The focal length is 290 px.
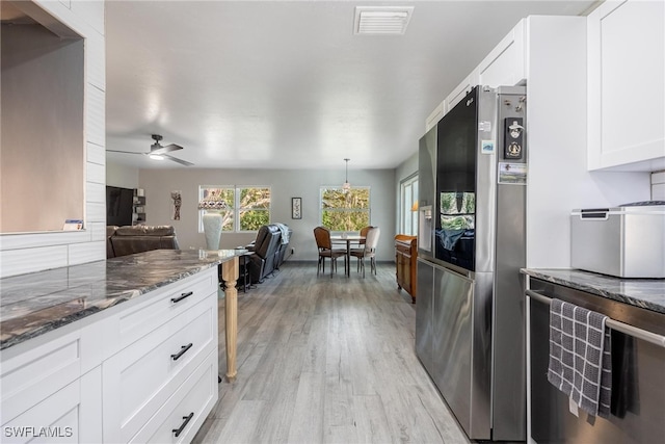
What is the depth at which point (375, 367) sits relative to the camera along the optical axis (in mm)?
2248

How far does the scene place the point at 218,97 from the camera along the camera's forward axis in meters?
3.16

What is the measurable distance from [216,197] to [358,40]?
6.74 metres

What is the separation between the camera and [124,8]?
1.81 m

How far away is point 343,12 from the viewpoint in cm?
185

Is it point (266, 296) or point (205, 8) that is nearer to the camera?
point (205, 8)

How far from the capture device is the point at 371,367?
2.25 m

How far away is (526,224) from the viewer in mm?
1435

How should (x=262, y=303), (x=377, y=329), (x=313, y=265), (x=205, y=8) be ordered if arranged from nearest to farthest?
(x=205, y=8), (x=377, y=329), (x=262, y=303), (x=313, y=265)

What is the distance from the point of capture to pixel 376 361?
235 cm

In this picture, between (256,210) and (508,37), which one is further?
(256,210)

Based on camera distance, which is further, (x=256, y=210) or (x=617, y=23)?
(x=256, y=210)

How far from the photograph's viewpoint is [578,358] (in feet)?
3.37

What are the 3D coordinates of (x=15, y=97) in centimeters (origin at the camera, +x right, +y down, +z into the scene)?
(-151, -59, 140)

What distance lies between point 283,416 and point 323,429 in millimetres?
257

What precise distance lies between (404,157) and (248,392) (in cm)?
539

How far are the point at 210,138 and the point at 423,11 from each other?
3979 millimetres

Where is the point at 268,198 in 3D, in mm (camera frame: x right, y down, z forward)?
(-1702, -637, 7812)

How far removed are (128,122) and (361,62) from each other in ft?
11.2

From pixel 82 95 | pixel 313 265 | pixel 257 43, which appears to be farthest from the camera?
pixel 313 265

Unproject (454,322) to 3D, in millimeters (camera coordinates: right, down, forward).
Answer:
(701, 579, 1684)

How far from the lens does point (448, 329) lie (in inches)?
69.3

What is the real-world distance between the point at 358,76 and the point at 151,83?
202 cm
